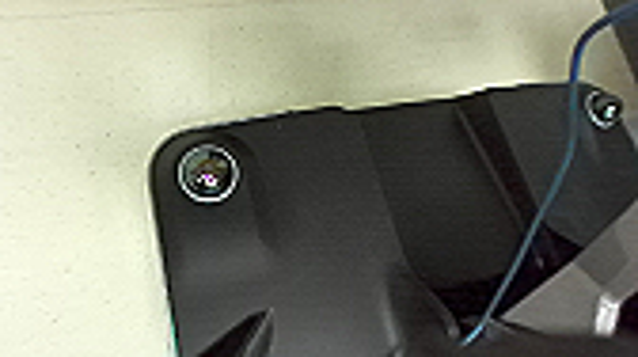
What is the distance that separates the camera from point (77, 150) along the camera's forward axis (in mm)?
564

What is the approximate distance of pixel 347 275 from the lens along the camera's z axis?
33.0cm

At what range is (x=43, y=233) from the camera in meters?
0.530

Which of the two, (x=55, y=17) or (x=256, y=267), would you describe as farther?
(x=55, y=17)

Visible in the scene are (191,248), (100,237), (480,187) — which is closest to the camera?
(191,248)

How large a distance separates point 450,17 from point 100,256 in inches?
35.54

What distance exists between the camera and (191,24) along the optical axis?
25.79 inches

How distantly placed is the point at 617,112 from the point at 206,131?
21.79 inches

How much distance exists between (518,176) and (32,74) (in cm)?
75.9

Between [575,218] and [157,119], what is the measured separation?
25.42 inches

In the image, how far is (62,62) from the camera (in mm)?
584

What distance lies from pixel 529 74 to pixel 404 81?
0.374 metres

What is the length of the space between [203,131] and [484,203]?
34.7 cm

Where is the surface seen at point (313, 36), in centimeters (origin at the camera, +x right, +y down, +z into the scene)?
(-1.2, -30.1, 72.6)

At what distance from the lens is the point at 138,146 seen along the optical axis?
0.589 meters

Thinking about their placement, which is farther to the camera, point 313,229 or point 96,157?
point 96,157

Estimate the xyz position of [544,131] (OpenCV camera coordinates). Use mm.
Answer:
(303, -64, 462)

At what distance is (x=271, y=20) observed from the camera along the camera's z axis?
704 mm

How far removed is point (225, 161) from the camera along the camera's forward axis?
32.6 cm

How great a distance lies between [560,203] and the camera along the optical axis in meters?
0.429

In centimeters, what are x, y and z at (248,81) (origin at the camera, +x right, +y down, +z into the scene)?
(-13.6, -18.8, 66.6)

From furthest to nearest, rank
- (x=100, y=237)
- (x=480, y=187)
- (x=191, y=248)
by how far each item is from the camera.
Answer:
(x=100, y=237) > (x=480, y=187) > (x=191, y=248)

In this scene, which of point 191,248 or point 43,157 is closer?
point 191,248
